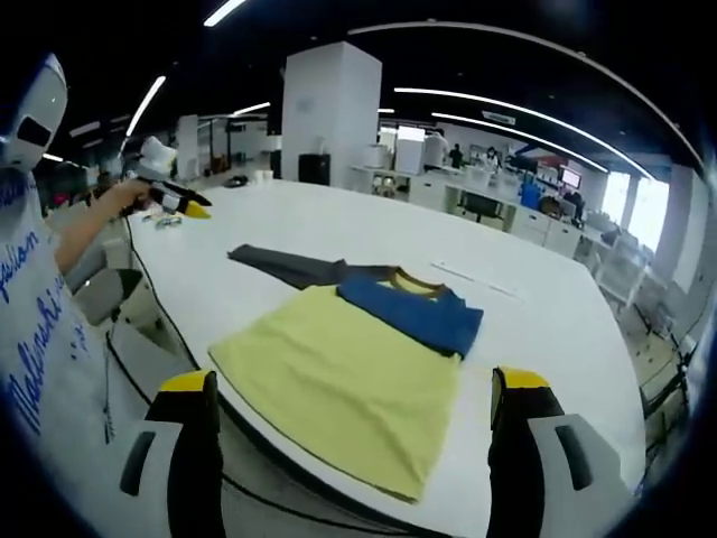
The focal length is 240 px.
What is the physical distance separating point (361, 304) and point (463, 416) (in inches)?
11.12

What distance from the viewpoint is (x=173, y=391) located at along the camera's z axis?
67mm

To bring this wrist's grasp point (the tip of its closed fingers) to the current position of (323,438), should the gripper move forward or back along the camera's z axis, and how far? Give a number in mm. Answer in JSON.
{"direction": "forward", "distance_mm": 105}

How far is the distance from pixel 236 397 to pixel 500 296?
600 millimetres

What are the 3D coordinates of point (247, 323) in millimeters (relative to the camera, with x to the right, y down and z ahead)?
(-196, 99, 396)

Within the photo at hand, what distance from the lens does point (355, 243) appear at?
72.1 cm

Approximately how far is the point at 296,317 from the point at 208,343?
169 mm

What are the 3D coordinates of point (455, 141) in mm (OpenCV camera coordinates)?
(2859, -3610, 5571)

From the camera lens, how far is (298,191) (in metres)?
1.32

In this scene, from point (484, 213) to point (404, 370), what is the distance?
3211 millimetres

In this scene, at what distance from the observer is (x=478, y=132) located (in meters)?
5.09

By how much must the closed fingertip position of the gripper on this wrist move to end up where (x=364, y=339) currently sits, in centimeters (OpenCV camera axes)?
(0.6, 6.1, 25.8)

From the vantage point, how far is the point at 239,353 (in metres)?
0.33

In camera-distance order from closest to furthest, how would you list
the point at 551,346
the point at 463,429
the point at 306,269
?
the point at 463,429 → the point at 551,346 → the point at 306,269

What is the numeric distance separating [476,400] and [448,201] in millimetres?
2576

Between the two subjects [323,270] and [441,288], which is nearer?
[441,288]

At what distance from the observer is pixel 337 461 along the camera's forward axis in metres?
0.21

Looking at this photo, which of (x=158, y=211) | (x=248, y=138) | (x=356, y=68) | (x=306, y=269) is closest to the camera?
(x=306, y=269)

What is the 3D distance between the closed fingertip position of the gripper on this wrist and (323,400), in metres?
0.20

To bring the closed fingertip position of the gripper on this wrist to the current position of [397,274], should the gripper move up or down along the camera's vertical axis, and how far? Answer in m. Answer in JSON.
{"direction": "up", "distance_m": 0.044}

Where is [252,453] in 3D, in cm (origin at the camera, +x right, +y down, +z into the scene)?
(-13.2, 23.9, 21.7)

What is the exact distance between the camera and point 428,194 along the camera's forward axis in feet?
7.72

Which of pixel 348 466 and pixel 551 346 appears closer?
pixel 348 466

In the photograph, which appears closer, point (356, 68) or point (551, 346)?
point (551, 346)

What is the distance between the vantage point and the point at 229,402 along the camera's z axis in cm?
25.9

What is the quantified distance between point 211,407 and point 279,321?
345 mm

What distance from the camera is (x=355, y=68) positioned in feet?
7.52
